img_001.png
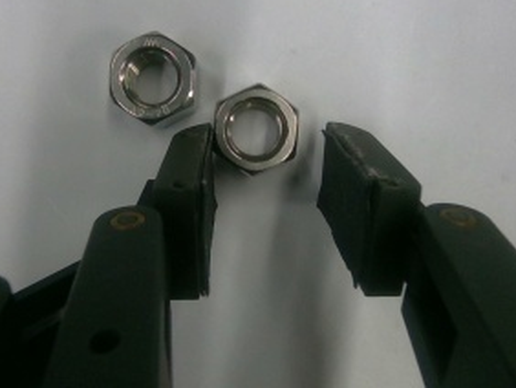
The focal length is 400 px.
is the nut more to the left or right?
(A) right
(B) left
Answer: B
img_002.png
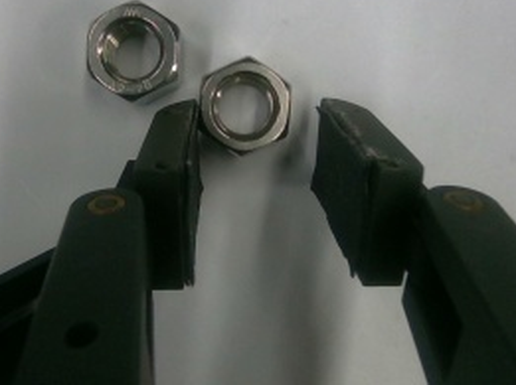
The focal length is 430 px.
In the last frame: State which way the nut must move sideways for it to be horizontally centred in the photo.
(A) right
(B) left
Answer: A
